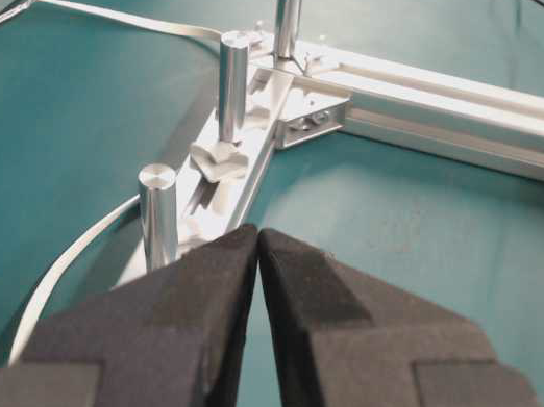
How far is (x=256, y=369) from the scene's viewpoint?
25.6 centimetres

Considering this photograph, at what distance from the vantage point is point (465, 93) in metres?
0.34

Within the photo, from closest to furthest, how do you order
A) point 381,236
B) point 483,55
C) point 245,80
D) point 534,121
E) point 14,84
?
1. point 245,80
2. point 381,236
3. point 534,121
4. point 14,84
5. point 483,55

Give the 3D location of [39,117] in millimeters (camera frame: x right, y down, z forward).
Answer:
(-122, -46, 344)

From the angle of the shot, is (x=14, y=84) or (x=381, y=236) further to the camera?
(x=14, y=84)

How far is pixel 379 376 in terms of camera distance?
8.9cm

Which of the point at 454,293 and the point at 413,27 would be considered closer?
the point at 454,293

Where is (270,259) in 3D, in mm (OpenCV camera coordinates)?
(0, 11, 133)

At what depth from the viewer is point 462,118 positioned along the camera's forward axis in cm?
33.2

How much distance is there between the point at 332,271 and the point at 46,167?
9.21 inches

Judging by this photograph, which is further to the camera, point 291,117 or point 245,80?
point 291,117

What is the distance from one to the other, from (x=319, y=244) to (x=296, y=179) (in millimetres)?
42

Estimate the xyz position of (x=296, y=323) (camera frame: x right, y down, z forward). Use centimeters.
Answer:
(0.4, 1.8, 10.0)

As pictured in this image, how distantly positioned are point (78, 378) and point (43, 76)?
0.33 m

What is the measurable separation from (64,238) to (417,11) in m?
0.29

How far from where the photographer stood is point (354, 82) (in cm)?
34.1

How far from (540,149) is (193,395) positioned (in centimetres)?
29.1

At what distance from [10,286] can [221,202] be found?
9.4 cm

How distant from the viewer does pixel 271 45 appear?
1.157 feet

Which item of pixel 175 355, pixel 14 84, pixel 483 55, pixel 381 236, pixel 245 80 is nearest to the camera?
pixel 175 355

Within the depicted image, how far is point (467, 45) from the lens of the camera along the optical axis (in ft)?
1.41

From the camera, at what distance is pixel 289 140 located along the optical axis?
0.34 m

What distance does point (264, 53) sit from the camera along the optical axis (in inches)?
13.72
